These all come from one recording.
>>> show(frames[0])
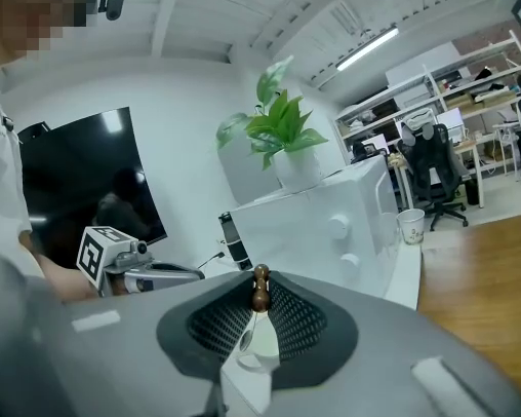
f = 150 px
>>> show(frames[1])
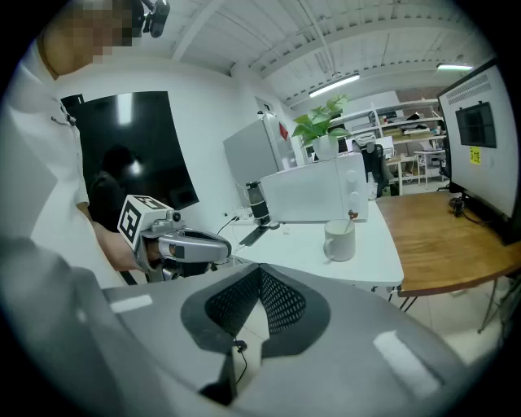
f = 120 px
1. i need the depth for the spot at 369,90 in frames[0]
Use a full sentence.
The distance from the camera to the spot at 369,90 in frames[0] is 2.75 m.
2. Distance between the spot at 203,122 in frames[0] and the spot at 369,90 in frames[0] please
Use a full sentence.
From the spot at 203,122 in frames[0] to the spot at 369,90 in frames[0] it is 4.14 m.
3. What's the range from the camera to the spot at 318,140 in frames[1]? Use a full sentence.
The spot at 318,140 in frames[1] is at a depth of 0.38 m.
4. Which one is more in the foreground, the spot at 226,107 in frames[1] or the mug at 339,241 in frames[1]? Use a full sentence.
When the spot at 226,107 in frames[1] and the mug at 339,241 in frames[1] are compared by distance to the camera, the closer is the mug at 339,241 in frames[1].
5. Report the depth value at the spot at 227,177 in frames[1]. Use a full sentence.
The spot at 227,177 in frames[1] is at a depth of 1.23 m.
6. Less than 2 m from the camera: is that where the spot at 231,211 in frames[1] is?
Yes.
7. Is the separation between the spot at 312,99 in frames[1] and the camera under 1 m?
No.
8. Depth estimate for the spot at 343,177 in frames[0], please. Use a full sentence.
The spot at 343,177 in frames[0] sits 0.25 m from the camera.
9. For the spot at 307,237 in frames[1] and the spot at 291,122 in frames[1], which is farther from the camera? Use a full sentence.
Between the spot at 307,237 in frames[1] and the spot at 291,122 in frames[1], the more distant from the lens is the spot at 291,122 in frames[1].
